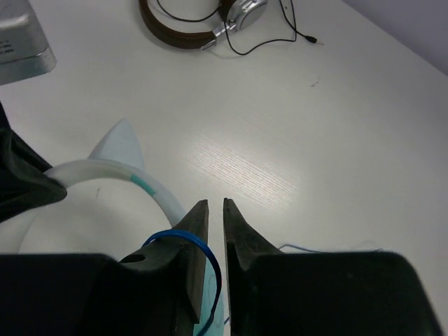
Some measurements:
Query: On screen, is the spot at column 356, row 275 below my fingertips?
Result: yes
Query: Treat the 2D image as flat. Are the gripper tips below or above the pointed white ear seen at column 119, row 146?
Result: below
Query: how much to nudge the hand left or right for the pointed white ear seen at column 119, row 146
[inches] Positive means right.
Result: -3.0
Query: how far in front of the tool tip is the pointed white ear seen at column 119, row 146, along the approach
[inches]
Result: 2.8
